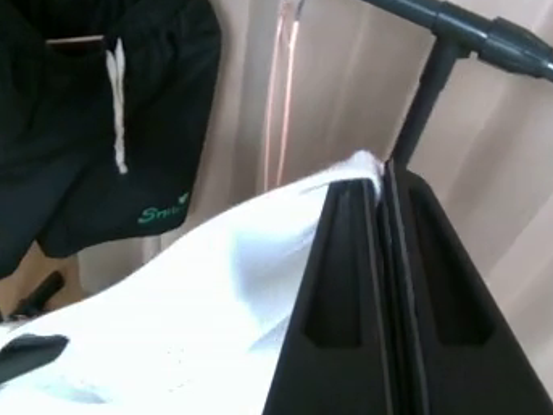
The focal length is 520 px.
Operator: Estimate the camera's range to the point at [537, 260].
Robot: 80.7 centimetres
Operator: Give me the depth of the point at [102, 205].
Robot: 86.6 centimetres
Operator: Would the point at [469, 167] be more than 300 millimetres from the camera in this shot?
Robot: yes
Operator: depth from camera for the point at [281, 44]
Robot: 73.4 centimetres
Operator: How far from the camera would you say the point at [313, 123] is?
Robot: 86.3 centimetres
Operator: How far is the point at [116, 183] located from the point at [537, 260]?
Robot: 67.8 centimetres
